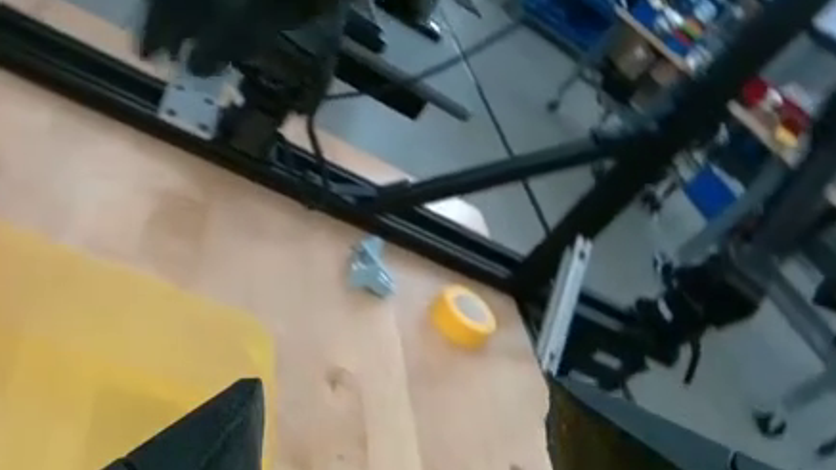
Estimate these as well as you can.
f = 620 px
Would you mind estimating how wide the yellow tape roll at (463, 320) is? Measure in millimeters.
60mm.
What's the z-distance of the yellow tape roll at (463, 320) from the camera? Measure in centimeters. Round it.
58cm.
